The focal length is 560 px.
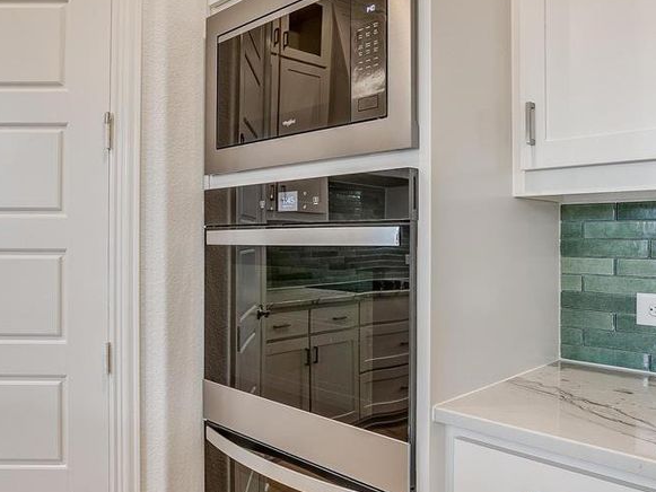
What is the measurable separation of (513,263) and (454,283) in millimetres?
300

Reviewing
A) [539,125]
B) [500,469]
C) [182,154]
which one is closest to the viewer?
[500,469]

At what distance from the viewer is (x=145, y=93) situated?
159 cm

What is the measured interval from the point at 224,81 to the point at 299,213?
0.54 m

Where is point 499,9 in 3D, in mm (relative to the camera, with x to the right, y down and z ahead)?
(411, -566, 1356)

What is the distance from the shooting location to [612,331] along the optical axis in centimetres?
151

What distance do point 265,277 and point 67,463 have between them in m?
0.80

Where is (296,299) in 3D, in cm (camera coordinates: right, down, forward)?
(-8, 13, 135)

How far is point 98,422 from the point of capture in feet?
5.16

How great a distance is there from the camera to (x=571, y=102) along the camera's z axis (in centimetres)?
130

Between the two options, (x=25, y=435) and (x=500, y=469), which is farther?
(x=25, y=435)

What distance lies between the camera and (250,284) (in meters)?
1.49

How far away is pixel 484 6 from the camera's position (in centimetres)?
130

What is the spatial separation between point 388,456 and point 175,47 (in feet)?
4.04

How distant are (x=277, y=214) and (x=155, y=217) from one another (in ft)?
1.35

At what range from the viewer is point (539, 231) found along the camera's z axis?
152 cm

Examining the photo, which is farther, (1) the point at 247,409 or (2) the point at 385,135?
(1) the point at 247,409

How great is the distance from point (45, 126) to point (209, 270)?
2.00ft

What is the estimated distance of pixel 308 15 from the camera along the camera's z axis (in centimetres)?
132

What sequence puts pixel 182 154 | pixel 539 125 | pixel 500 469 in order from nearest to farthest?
pixel 500 469, pixel 539 125, pixel 182 154

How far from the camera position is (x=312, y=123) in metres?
1.32

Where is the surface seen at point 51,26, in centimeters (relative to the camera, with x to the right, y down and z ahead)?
(-78, -62, 158)

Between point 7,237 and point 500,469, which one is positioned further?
point 7,237
